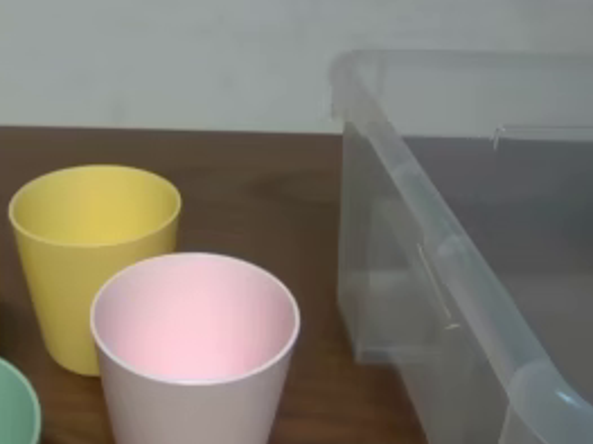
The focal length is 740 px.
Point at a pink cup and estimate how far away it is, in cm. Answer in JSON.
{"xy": [195, 309], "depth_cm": 30.4}
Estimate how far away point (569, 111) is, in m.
0.38
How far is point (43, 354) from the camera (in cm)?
36.5
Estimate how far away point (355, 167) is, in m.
0.34
